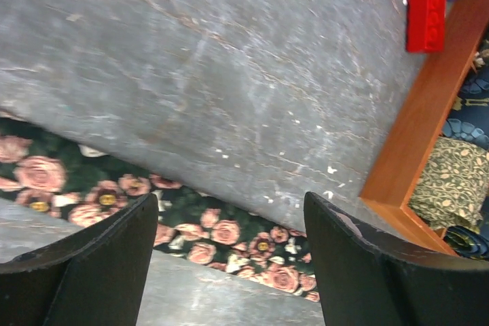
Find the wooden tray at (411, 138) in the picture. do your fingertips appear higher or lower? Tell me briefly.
In the picture, the fingertips appear lower than the wooden tray at (411, 138).
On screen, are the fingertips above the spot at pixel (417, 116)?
No.
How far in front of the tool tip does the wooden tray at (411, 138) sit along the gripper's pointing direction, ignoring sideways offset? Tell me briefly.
Approximately 128 mm.
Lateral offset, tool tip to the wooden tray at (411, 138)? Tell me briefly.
It's 186 mm to the right.
